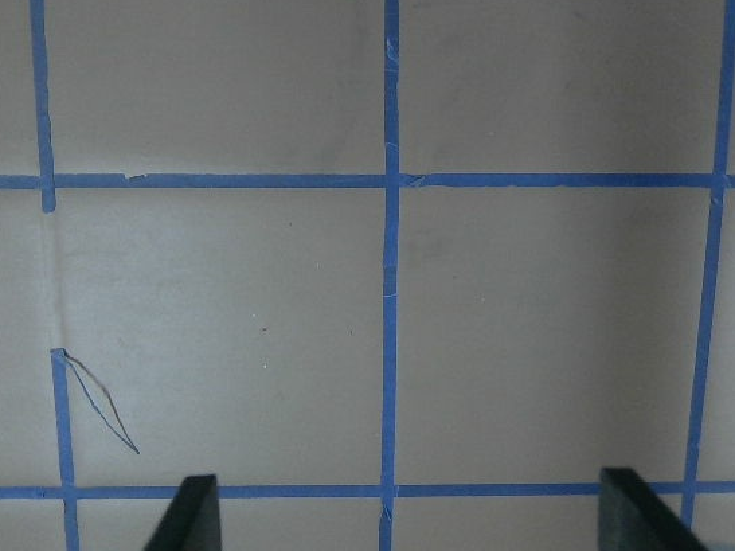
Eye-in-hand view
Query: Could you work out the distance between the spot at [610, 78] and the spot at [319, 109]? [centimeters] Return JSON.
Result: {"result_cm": 20.8}
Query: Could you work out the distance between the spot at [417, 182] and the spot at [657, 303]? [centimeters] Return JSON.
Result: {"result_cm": 20.4}
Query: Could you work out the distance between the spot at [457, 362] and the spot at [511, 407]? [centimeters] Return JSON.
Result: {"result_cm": 5.6}
